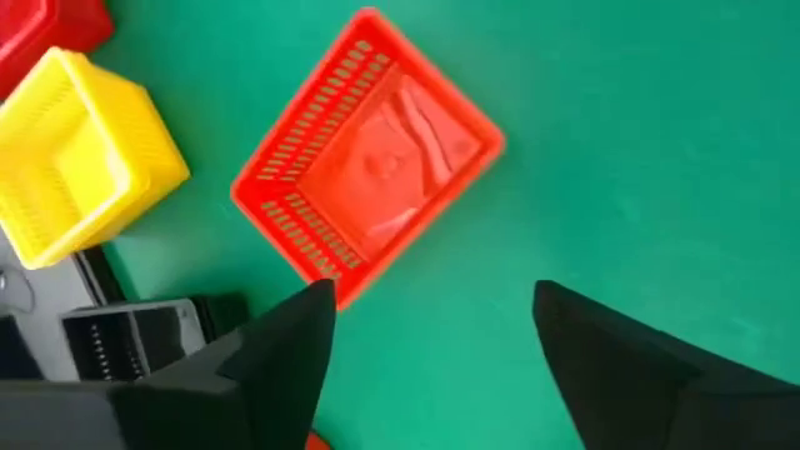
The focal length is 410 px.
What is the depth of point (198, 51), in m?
0.335
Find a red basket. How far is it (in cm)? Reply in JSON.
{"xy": [381, 143], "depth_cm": 29.1}
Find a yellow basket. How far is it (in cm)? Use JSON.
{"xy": [93, 164], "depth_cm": 36.3}
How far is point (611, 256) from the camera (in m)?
0.255
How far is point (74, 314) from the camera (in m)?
0.334
